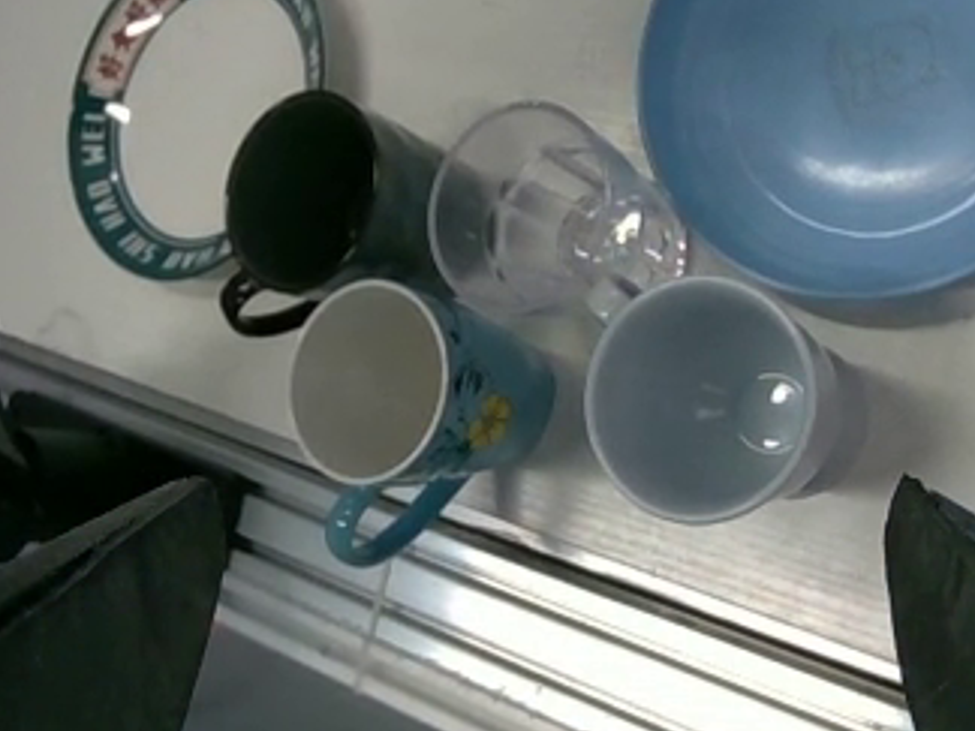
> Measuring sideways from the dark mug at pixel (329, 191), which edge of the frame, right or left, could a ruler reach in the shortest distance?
left
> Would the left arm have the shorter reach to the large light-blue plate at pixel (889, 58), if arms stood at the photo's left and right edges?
no
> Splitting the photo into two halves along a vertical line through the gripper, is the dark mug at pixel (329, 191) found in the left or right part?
left
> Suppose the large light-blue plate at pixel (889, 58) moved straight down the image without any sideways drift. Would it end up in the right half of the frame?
yes
